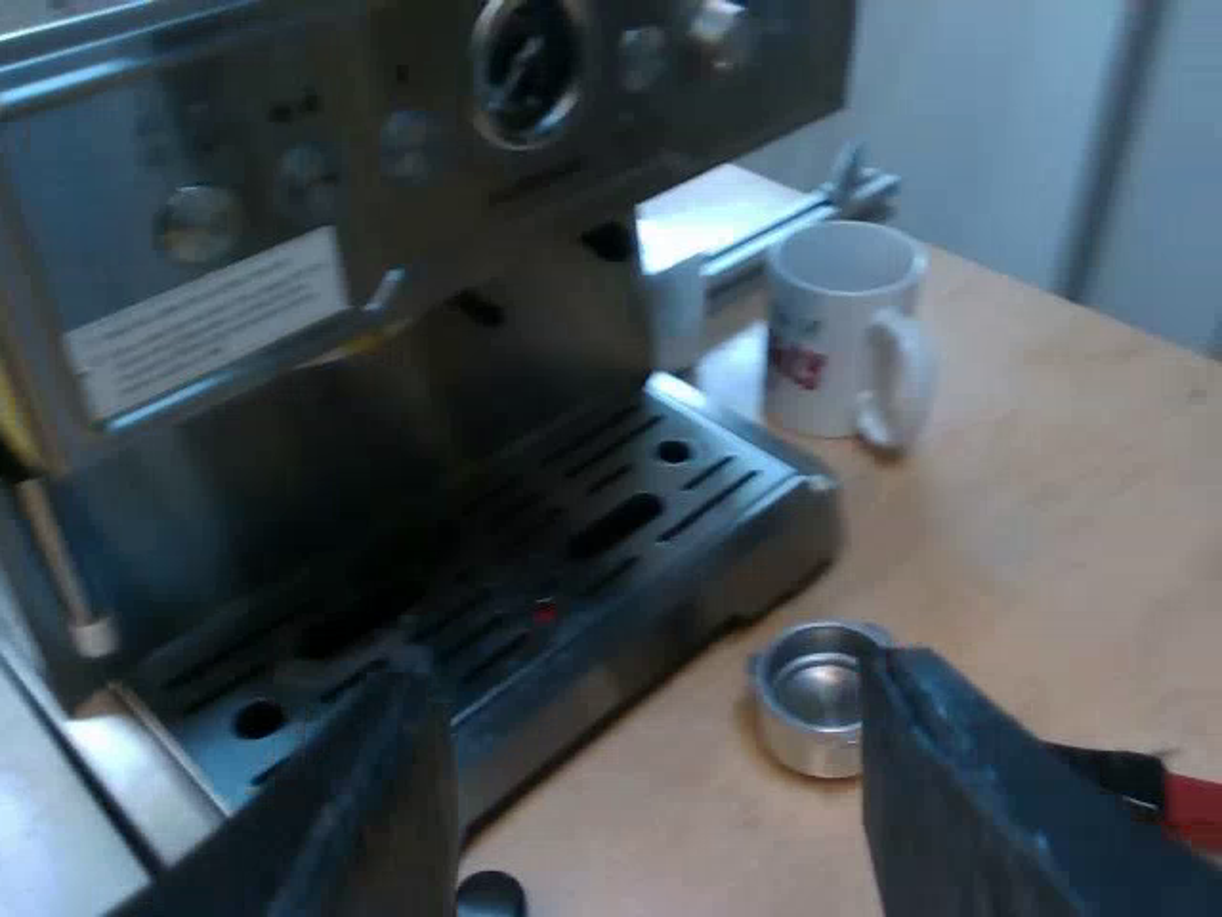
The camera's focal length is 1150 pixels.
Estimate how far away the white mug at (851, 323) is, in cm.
64.0
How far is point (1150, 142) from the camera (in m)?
0.989
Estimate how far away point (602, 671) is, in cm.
46.7
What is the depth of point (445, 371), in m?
0.508
